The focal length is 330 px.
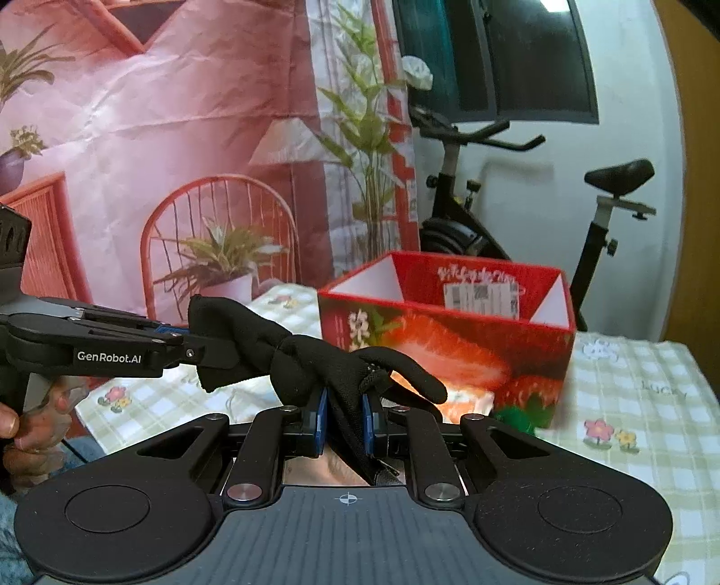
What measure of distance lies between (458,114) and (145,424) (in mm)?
1741

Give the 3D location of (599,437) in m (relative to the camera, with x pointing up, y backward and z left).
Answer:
(-0.140, -0.282, -0.292)

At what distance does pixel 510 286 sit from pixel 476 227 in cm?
71.5

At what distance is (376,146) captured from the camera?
3.157ft

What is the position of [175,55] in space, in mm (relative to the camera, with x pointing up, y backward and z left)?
(581, -510, 377)

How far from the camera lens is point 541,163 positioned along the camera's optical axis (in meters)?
1.062

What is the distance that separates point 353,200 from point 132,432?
836 millimetres

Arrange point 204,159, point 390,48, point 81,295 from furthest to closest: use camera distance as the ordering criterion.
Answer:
point 390,48 > point 204,159 > point 81,295

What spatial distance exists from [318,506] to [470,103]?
1.762m

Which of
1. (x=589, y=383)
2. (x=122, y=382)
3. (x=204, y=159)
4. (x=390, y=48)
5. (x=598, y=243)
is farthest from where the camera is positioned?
(x=390, y=48)

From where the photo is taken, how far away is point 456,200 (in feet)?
3.739

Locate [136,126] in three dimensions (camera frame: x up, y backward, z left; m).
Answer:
(0.392, -0.520, 0.432)

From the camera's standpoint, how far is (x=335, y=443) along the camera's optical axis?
0.410ft

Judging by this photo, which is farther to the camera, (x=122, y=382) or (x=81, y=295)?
(x=81, y=295)

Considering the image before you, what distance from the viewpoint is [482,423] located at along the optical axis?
83mm

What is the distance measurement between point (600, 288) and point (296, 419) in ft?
4.547

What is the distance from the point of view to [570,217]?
1.048m

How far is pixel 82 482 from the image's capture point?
1.84 inches

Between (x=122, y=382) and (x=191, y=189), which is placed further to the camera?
(x=191, y=189)

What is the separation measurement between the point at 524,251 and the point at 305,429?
1.414 meters

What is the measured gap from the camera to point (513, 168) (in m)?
1.163

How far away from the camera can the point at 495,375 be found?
0.329 m

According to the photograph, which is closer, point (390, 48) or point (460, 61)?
point (390, 48)
